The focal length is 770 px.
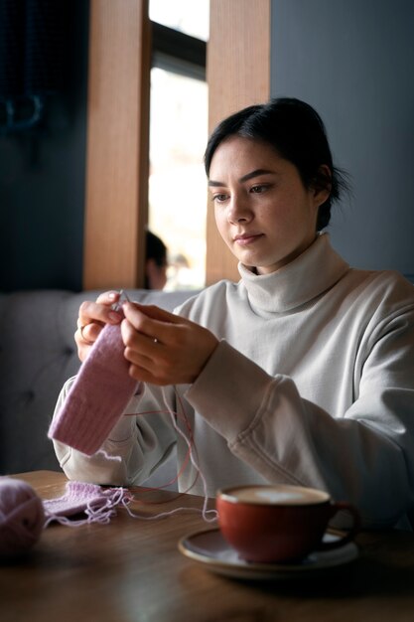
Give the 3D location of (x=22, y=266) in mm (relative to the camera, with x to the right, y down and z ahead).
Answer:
(-561, -134, 2330)

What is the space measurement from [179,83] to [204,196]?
1.02 ft

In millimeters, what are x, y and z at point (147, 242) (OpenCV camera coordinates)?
(-159, -181, 2043)

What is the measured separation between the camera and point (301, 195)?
1.28 m

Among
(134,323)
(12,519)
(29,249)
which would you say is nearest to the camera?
(12,519)

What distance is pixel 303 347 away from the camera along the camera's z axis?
4.05 ft

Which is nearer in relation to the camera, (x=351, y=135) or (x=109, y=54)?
(x=351, y=135)

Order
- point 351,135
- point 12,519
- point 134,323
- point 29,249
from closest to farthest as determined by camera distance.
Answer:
point 12,519 → point 134,323 → point 351,135 → point 29,249

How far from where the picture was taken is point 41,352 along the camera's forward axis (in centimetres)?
197

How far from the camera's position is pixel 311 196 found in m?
1.32

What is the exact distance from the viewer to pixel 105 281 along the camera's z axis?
6.93ft

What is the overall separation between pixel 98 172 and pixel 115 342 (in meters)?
1.28

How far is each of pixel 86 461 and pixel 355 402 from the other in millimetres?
400

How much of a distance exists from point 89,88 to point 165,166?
36 cm

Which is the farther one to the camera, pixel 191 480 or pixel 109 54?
pixel 109 54

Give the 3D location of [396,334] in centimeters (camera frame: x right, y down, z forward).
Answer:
(28, 3, 111)

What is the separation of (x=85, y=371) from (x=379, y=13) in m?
1.04

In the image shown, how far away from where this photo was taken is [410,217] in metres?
1.51

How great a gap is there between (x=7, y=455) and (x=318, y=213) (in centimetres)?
108

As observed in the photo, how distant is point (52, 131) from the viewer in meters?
2.25

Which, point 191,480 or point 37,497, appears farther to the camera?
point 191,480

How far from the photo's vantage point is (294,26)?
1.69 m

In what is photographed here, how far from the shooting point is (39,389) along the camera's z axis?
1951 mm
